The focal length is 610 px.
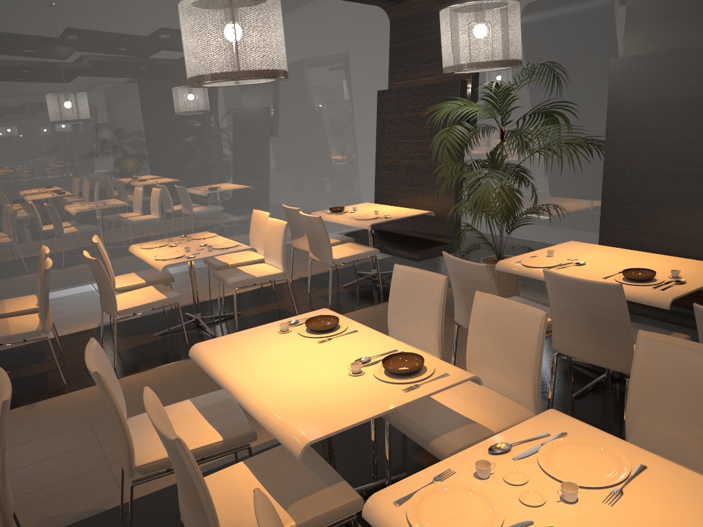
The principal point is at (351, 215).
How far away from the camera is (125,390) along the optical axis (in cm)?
417

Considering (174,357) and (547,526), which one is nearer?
(547,526)

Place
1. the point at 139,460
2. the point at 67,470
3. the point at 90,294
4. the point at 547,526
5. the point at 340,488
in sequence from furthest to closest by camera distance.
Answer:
the point at 90,294, the point at 67,470, the point at 139,460, the point at 340,488, the point at 547,526

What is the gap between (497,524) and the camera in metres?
1.46

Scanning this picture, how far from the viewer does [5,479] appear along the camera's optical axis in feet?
7.09

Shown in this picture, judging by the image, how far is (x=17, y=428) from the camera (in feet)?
12.4

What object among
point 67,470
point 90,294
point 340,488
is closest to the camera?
point 340,488

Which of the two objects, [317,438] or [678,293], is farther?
[678,293]

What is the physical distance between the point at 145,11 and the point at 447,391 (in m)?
6.08

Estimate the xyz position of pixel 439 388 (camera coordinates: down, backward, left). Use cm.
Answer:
(63, -222, -32)

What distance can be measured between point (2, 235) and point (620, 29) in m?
6.67

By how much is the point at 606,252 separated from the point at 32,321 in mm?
4008

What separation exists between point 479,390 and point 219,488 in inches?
47.5

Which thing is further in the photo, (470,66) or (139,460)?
(470,66)

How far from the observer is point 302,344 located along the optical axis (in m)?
2.77

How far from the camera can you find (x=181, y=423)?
2.66 m

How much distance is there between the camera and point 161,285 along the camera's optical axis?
198 inches

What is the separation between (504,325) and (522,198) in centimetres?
481

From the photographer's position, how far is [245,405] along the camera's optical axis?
7.51ft

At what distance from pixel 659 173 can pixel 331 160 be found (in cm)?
502

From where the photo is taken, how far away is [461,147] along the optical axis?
5528mm

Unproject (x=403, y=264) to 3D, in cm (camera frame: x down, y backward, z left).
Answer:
(55, -690, -59)

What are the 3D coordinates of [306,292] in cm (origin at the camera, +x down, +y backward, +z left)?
(78, -613, 45)
